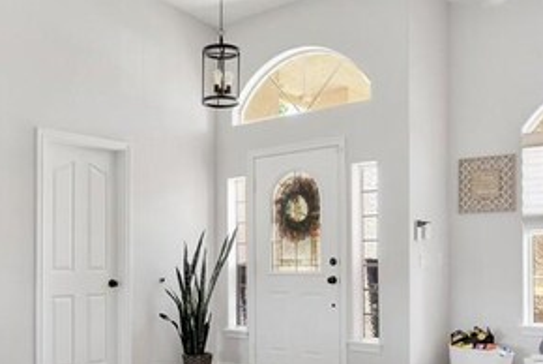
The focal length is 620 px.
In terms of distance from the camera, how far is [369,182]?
16.9 ft

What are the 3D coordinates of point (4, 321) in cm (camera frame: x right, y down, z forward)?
(-183, 95, 407)

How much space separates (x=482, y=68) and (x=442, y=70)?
301 millimetres

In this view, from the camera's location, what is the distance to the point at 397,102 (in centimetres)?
493

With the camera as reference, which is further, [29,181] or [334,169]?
[334,169]

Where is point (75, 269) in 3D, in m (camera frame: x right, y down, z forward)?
(-1.52, 0.67, 4.67)

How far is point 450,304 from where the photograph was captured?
17.2 feet

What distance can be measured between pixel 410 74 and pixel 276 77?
1.35m

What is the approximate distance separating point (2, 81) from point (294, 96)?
2504 mm

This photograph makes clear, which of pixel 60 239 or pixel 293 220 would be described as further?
pixel 293 220

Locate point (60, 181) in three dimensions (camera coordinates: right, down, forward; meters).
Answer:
(-1.61, -0.01, 4.63)

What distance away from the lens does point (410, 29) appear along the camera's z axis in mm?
4947

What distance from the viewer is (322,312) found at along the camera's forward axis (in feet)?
16.8

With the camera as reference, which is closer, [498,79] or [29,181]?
[29,181]

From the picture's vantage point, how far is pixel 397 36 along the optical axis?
4.96m

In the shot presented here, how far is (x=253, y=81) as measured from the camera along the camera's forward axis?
5802 millimetres

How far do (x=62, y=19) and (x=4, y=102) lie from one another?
86 cm

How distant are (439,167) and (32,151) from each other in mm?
3198

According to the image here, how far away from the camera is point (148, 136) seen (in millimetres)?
5285

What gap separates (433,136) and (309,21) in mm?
1427

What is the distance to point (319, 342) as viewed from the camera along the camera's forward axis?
5.13 metres
